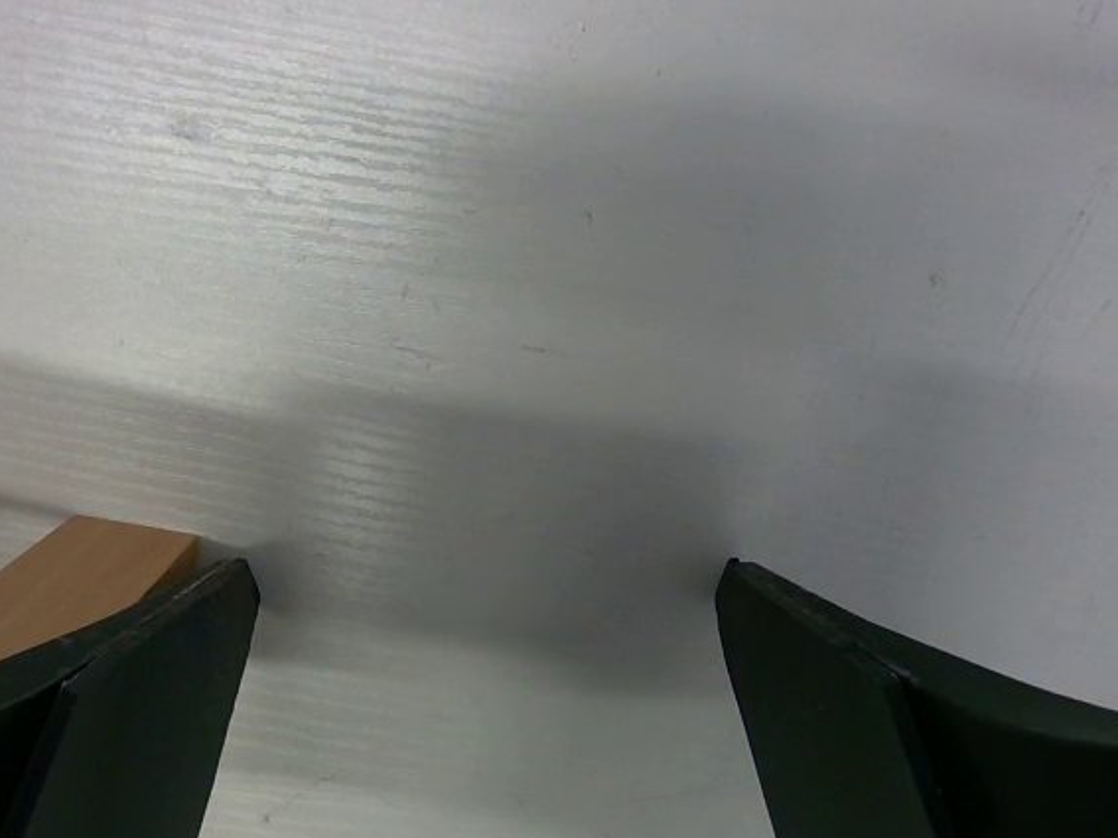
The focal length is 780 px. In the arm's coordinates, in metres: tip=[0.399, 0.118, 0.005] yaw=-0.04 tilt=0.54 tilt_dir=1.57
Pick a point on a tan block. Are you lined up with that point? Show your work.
Tan block: at (54, 582)
Spot straight below the gripper: (480, 576)
Gap right in the picture: about -0.070 m
Gap up in the picture: about 0.009 m
Picture right, in the arm's axes = (cos(yaw), sin(yaw)) = (cos(-0.04), sin(-0.04)) = (0.999, -0.040)
Picture up, in the arm's axes = (-sin(yaw), cos(yaw)) = (0.040, 0.999)
Move = gap right * picture right + gap up * picture up = -0.070 * (0.999, -0.040) + 0.009 * (0.040, 0.999) = (-0.070, 0.012) m
Goal = tip + move = (0.399, 0.118) + (-0.070, 0.012) = (0.329, 0.130) m
Distance to move = sqrt((-0.070)^2 + 0.012^2) = 0.071 m
Lined up (within 0.02 m)? 0.071 >= 0.02, so no
